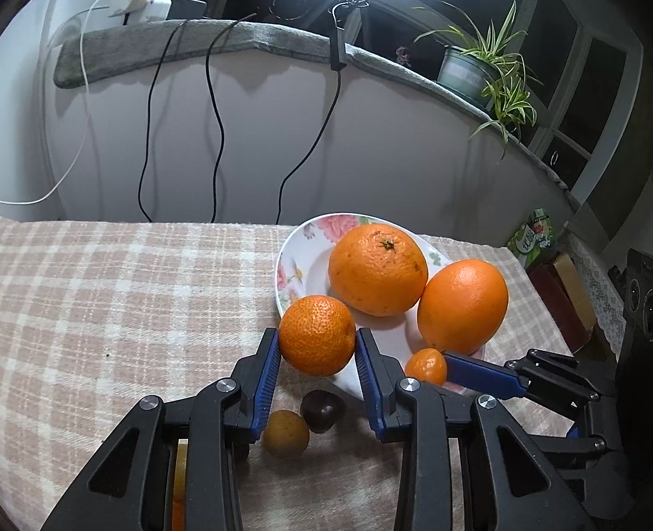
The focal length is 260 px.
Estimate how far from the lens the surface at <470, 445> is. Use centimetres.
5.9 centimetres
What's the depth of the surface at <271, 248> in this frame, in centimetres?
22.6 centimetres
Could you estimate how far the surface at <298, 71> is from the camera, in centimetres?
28.3 centimetres
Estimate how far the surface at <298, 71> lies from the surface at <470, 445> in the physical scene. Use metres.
0.397 metres
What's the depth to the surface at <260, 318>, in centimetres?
17.6 centimetres
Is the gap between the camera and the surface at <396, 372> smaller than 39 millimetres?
No
